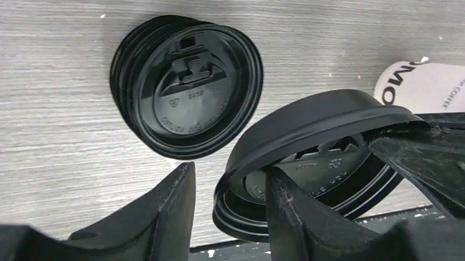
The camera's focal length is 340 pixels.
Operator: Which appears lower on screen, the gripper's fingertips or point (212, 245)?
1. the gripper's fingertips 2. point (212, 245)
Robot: 2
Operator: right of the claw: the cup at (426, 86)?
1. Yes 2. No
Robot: 1
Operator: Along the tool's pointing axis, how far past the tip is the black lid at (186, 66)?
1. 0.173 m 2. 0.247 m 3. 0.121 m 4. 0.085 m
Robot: 4
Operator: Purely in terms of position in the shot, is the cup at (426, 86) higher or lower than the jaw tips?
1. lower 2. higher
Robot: 2
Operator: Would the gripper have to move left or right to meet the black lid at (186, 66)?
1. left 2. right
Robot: 1
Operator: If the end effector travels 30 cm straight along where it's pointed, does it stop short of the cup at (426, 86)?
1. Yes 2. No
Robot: 2
